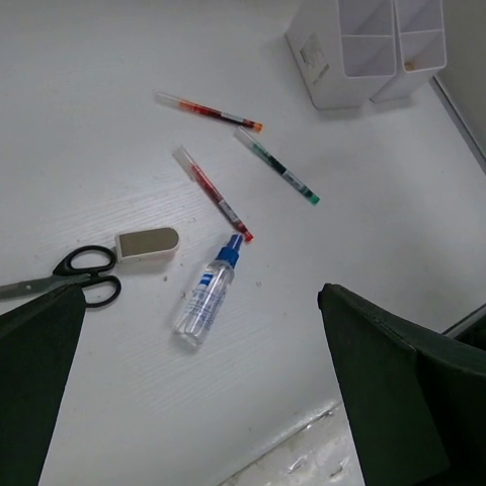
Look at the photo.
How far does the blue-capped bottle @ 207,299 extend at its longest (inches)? approx. 5.1 in
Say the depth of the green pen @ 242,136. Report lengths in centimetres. approx. 51.4 cm
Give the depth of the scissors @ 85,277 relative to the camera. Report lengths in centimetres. approx. 39.6 cm
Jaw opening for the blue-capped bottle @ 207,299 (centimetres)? approx. 3.0 cm
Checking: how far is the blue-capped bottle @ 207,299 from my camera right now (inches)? approx. 16.0 in
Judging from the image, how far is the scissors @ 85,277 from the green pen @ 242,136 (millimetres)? approx. 267 mm
